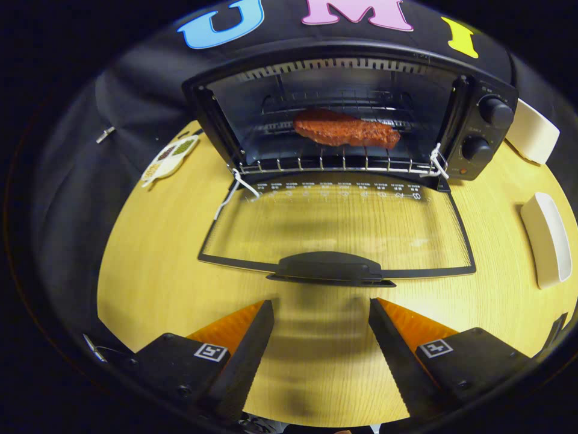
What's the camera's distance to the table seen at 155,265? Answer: 26.2 centimeters.
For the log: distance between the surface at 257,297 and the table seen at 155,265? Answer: 20.1 centimeters.
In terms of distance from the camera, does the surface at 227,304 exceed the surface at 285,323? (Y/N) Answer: Y.
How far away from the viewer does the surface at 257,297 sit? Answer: 19.4 centimeters.
